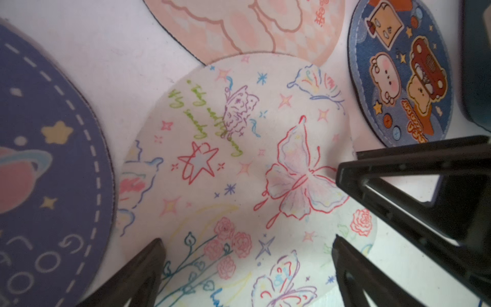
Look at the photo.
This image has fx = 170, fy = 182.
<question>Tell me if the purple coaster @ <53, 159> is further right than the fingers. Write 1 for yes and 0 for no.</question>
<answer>0</answer>
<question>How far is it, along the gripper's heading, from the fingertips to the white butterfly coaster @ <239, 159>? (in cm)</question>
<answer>3.9 cm</answer>
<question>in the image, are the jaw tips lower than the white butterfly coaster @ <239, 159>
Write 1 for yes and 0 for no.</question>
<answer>1</answer>
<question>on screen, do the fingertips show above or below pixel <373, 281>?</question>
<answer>above</answer>
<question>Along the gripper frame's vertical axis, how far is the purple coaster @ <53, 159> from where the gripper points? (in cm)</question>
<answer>up 4.6 cm</answer>
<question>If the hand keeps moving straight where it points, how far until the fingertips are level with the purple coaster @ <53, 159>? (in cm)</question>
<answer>1.1 cm</answer>
